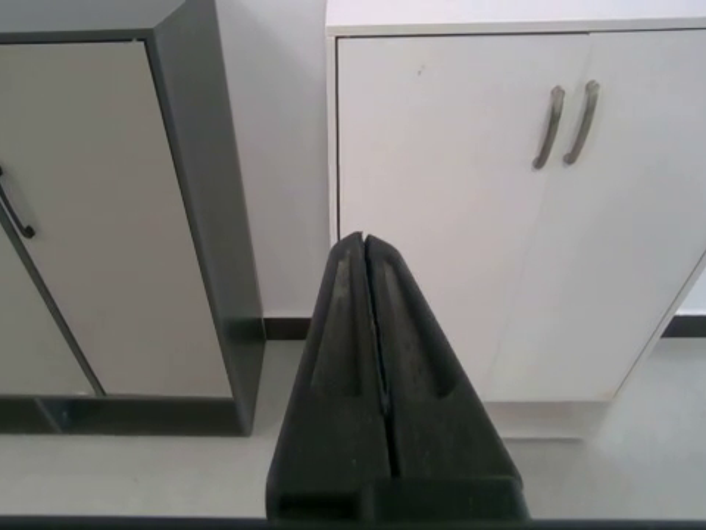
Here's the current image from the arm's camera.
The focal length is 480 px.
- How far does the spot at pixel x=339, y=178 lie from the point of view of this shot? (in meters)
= 0.64
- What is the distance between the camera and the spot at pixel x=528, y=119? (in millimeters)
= 601
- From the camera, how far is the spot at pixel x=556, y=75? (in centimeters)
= 57
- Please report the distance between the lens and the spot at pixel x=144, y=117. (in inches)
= 23
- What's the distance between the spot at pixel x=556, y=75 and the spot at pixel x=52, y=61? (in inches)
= 23
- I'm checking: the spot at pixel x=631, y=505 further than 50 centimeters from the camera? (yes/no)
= yes
